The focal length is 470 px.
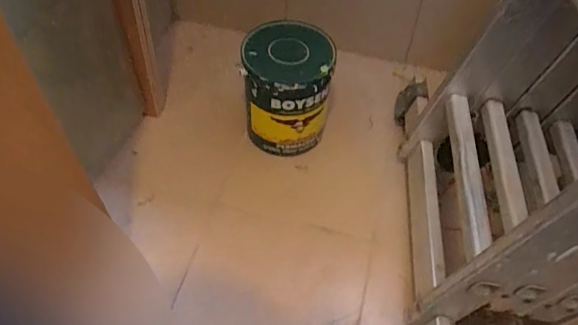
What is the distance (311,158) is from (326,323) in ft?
1.078

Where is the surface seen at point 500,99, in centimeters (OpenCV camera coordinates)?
(36.1, -10.8, 81.1)

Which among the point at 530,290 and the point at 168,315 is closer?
the point at 530,290

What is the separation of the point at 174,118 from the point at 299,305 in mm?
614

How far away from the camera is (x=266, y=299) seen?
789 mm

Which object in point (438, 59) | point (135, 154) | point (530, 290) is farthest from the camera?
point (438, 59)

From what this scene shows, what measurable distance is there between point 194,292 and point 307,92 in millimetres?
388

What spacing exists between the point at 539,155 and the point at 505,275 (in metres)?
0.413

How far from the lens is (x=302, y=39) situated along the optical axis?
0.892 m

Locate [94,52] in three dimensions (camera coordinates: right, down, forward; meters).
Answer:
(-0.393, -0.224, 0.960)

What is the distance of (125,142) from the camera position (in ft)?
3.067

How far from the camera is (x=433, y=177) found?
872 millimetres

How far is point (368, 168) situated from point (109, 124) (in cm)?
53.0

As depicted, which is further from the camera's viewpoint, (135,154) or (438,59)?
(438,59)

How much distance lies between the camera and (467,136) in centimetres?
75.5

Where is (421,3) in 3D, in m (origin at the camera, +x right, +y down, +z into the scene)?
(0.306, -0.365, 1.090)

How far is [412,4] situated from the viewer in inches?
42.49

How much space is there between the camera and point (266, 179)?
91.7 cm

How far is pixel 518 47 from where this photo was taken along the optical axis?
2.421ft

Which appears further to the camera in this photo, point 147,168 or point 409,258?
point 147,168

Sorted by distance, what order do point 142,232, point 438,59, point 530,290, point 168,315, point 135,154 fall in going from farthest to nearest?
point 438,59, point 135,154, point 142,232, point 168,315, point 530,290

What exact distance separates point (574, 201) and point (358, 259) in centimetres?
44.8

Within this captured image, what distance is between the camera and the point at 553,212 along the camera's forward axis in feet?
1.511
